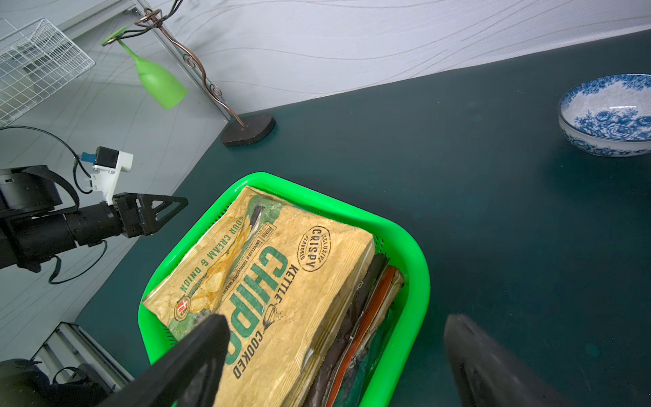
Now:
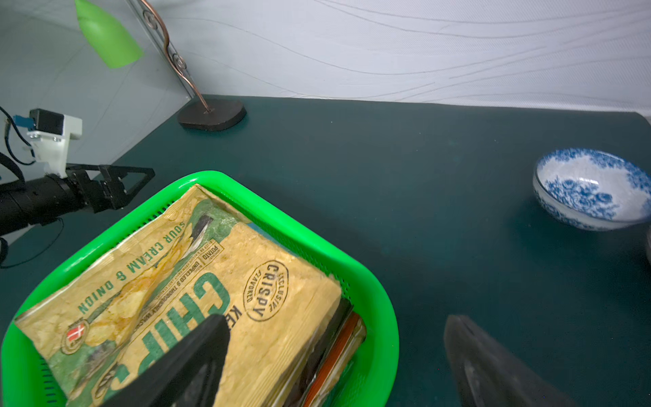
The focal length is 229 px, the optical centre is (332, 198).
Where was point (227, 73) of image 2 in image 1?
[254, 91]
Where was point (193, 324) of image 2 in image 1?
[262, 284]
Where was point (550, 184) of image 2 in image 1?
[582, 120]
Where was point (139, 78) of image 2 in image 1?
[187, 113]
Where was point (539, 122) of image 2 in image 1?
[568, 60]
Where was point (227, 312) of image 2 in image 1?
[287, 270]
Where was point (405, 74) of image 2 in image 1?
[416, 49]
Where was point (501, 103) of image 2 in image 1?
[523, 51]
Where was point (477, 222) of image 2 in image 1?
[506, 173]
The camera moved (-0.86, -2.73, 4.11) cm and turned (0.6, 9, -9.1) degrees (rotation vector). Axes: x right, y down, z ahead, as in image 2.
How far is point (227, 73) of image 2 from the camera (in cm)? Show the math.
Same point in image 1: (254, 91)
Lens distortion: small, but non-square pixels can throw off triangulation
Depth ≈ 70.6 cm
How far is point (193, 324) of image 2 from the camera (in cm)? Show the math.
Same point in image 1: (262, 284)
Lens distortion: small, but non-square pixels can throw off triangulation
Depth ≈ 20.2 cm
